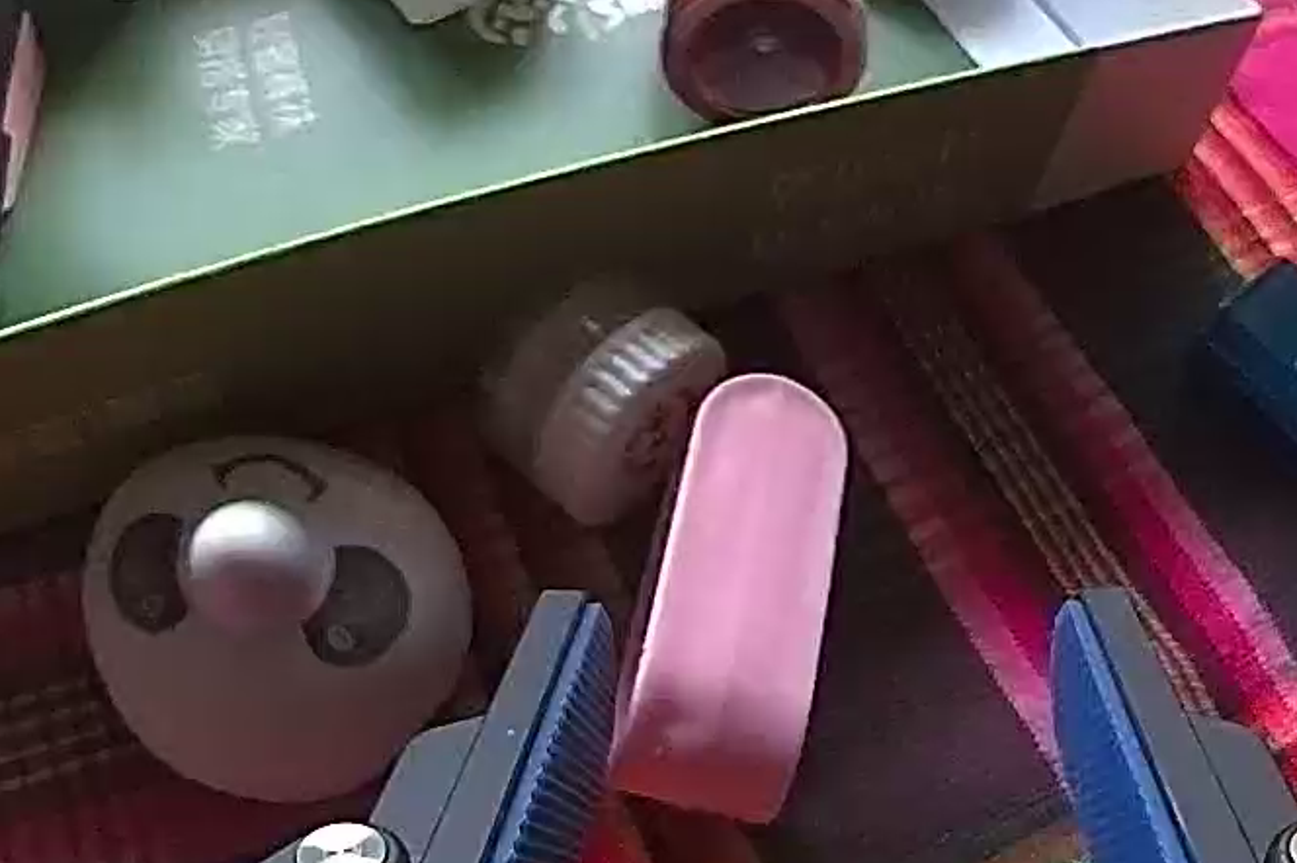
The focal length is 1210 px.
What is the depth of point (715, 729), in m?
0.11
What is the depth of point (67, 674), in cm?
11.9
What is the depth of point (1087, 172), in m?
0.19
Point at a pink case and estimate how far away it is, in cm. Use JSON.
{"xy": [737, 596], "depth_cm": 11.8}
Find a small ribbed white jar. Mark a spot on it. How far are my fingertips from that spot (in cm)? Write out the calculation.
Where the fingertips would meet: at (822, 624), depth ≈ 13.1 cm
Small ribbed white jar: at (606, 381), depth ≈ 13.2 cm
Ahead = object depth − fingertip depth = 13.2 − 13.1 = 0.1 cm
Right of the fingertips ≈ -2.4 cm
Down from the fingertips ≈ -2.7 cm
Distance = √(ahead² + right² + down²) = √(0.1² + (-2.4)² + (-2.7)²) = 3.6 cm
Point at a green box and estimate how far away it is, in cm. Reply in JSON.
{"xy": [362, 332], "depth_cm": 13.3}
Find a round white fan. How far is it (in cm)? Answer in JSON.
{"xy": [274, 616], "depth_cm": 11.0}
